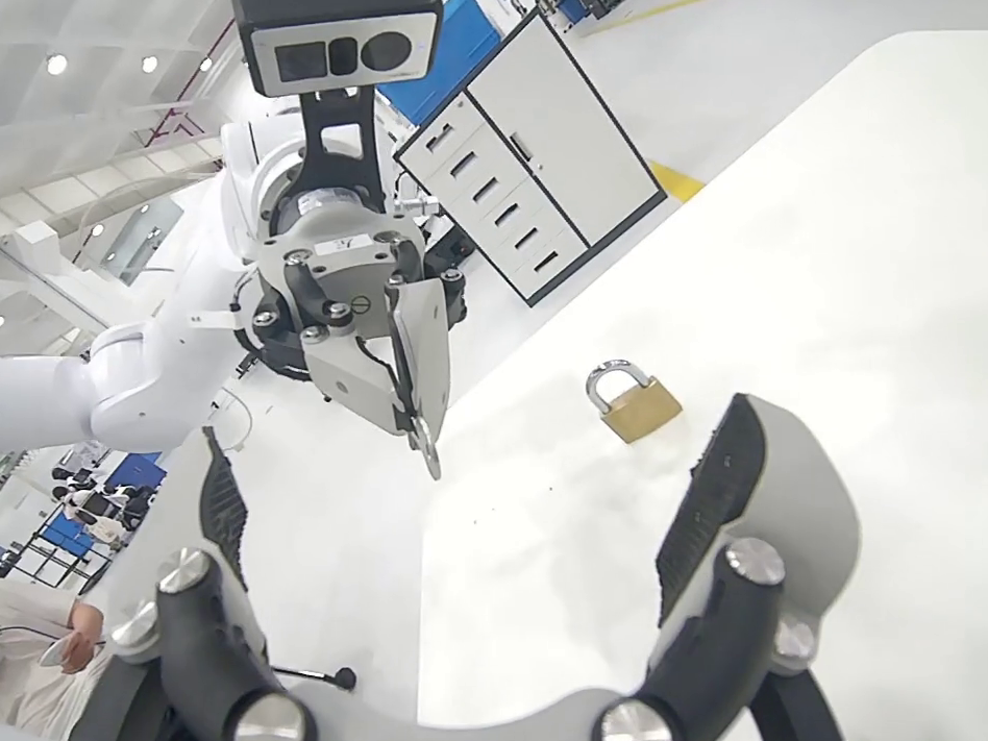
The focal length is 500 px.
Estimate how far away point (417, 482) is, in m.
2.171
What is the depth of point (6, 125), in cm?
416.1
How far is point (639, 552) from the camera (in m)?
0.290
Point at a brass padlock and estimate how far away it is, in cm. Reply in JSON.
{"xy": [642, 410], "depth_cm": 33.3}
